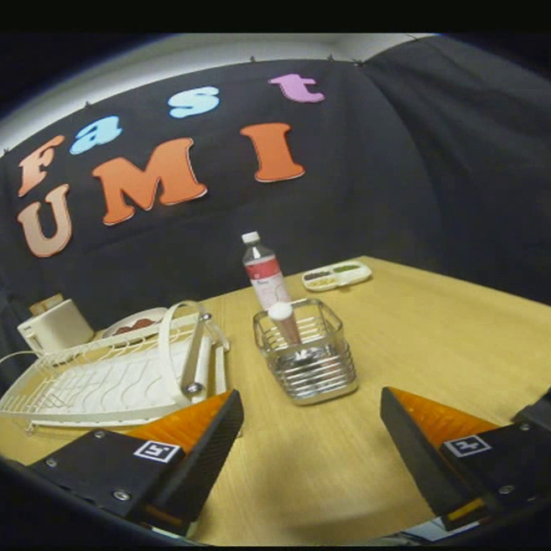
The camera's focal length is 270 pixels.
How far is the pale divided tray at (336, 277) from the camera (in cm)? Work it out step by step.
Real size ≈ 15.6 cm
Edges: (303, 284), (370, 268)
Size in the image = √((370 - 303)² + (284 - 268)²) = 69 px
Distance = focal length × real size / size in the image = 270 × 15.6 / 69 = 61.0 cm
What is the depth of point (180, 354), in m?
0.41
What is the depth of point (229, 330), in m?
0.48
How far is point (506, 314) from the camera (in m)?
0.29
